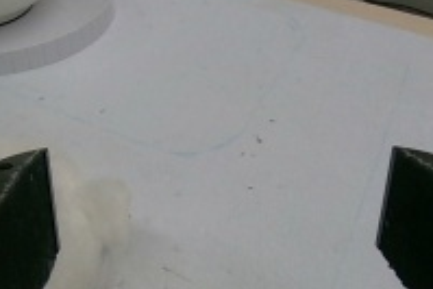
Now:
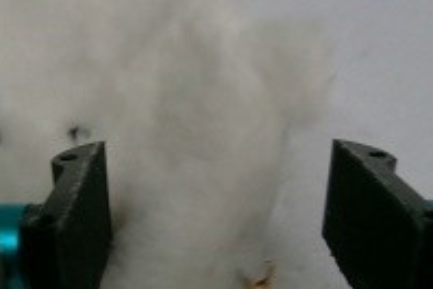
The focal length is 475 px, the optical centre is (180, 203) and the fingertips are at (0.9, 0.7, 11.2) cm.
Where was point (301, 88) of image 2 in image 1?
[110, 222]
